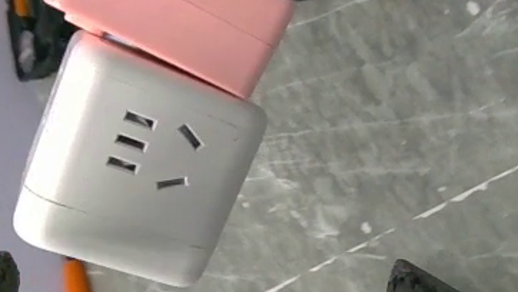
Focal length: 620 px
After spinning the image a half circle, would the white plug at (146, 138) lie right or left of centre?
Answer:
Right
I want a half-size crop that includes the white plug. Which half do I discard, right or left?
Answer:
Right
